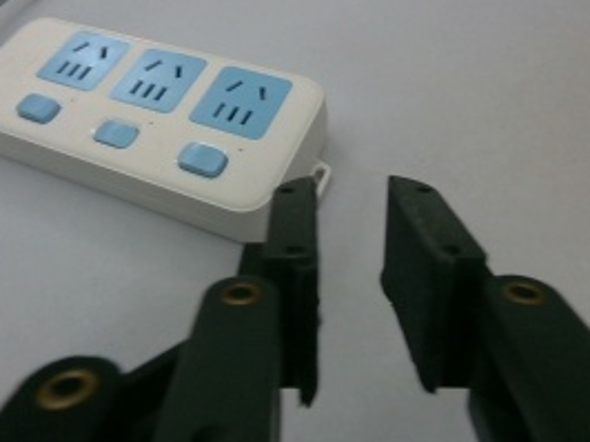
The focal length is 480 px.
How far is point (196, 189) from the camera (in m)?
0.18
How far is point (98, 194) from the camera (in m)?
0.22
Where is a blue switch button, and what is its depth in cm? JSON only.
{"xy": [202, 158], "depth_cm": 18.6}
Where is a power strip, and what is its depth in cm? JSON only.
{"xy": [180, 127], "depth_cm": 19.7}
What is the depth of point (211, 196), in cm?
18.0
